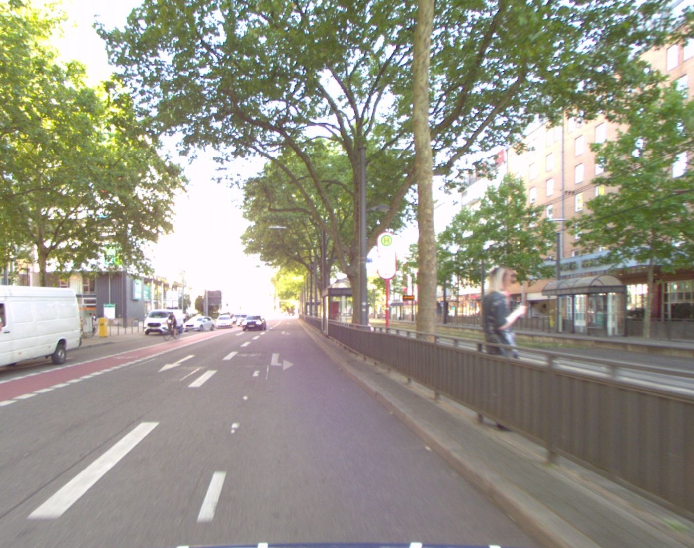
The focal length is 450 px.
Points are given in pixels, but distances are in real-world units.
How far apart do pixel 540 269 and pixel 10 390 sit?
34.1 m

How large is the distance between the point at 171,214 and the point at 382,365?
25374 millimetres

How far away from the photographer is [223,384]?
32.6 ft

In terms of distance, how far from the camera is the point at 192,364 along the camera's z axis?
1418 centimetres

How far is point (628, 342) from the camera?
67.0 feet

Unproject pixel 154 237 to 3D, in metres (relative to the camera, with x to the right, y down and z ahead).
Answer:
(-12.58, -2.45, 27.81)

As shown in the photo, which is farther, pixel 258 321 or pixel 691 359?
pixel 258 321

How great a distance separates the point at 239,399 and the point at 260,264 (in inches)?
1302

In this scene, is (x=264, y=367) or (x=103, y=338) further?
(x=103, y=338)

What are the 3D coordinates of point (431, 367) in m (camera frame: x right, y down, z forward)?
(1.18, 1.43, 7.10)

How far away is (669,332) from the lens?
74.7ft

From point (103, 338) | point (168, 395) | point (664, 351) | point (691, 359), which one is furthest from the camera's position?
point (103, 338)

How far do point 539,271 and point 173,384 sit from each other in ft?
125

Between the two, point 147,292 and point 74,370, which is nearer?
point 74,370

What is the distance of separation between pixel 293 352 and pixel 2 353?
10130 millimetres

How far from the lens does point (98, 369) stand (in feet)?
42.1

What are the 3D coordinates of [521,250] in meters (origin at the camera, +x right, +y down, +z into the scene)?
(12.11, -1.51, 36.41)

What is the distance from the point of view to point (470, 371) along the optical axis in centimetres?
574

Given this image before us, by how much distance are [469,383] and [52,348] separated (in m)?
12.8

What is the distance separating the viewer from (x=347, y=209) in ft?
128

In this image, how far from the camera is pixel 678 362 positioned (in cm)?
1629

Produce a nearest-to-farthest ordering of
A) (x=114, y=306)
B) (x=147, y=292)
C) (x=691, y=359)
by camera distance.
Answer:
(x=691, y=359)
(x=114, y=306)
(x=147, y=292)

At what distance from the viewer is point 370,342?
38.2 feet
